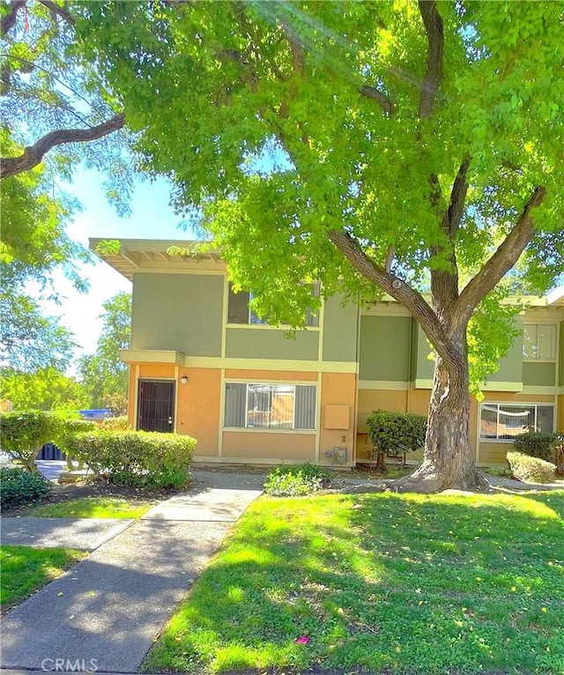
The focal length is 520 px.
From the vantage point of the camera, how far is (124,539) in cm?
605

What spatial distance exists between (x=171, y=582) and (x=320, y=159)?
5.47 m

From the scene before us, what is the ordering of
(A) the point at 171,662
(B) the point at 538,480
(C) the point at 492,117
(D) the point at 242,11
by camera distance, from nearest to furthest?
(A) the point at 171,662 → (C) the point at 492,117 → (D) the point at 242,11 → (B) the point at 538,480

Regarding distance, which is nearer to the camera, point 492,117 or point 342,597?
point 342,597

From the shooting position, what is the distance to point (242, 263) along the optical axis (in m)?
8.71

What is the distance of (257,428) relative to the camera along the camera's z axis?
47.9 ft

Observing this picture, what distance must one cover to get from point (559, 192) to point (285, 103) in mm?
3890

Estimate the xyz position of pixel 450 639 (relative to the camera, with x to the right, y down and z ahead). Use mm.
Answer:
(1166, 2085, 3594)

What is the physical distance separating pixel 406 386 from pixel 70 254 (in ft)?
35.8

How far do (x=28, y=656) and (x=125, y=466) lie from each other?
5.99 m

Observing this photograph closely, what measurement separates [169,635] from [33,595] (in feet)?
5.02

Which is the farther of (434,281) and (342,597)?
(434,281)

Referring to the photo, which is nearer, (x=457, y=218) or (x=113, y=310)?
(x=457, y=218)

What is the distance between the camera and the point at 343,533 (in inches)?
236

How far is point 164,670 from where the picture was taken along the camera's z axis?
3.28m

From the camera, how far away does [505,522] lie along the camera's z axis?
661 centimetres

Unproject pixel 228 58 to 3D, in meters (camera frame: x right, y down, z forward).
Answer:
(-0.71, -3.72, 6.93)

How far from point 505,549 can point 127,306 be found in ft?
121

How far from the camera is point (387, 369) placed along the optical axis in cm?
1702

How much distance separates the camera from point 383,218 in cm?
798

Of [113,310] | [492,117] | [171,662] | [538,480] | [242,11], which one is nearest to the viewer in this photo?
[171,662]

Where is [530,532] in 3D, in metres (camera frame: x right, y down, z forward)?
(2.95, 2.32, 6.19)

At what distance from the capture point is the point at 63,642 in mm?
3574
